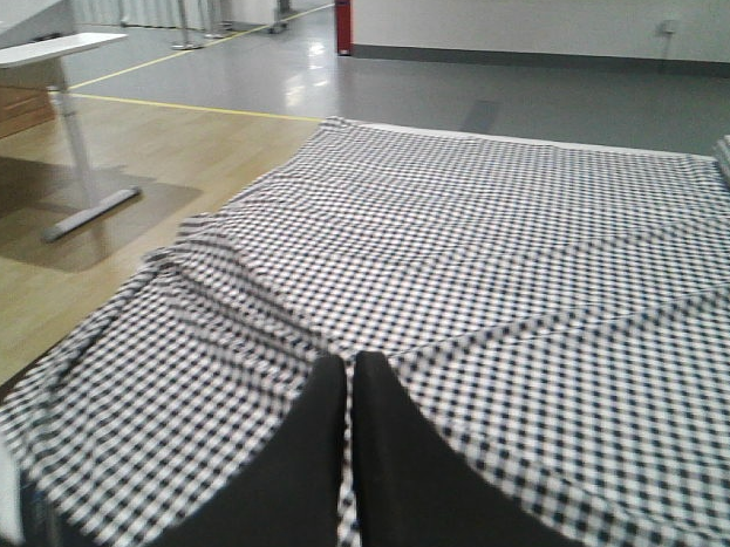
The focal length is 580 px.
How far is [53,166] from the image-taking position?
2846 mm

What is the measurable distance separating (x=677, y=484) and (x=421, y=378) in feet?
0.969

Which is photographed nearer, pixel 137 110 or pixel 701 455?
pixel 701 455

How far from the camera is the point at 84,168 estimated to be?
2239 mm

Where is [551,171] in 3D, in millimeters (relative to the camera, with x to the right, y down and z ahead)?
(440, -241, 1375)

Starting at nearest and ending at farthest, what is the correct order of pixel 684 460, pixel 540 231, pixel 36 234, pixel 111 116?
pixel 684 460, pixel 540 231, pixel 36 234, pixel 111 116

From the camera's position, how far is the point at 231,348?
2.595ft

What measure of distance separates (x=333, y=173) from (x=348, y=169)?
45mm

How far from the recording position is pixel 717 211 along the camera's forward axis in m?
1.172

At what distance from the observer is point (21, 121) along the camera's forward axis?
3297 millimetres

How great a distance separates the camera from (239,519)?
2.54 inches

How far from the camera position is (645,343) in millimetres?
825

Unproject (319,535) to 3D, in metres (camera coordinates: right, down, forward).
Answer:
(-0.005, 0.027, 0.062)

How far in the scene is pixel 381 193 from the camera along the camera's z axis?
1.271m

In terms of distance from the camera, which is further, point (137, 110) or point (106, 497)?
point (137, 110)

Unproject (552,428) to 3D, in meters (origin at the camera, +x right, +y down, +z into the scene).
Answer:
(0.217, 0.179, 0.688)

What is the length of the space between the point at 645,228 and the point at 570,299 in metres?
0.316

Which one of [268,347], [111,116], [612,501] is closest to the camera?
[612,501]

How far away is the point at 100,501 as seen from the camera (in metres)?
0.616

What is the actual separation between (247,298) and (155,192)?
1873mm

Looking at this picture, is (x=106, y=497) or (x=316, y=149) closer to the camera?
(x=106, y=497)

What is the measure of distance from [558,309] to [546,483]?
35.1 cm

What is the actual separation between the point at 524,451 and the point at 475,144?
1.043m
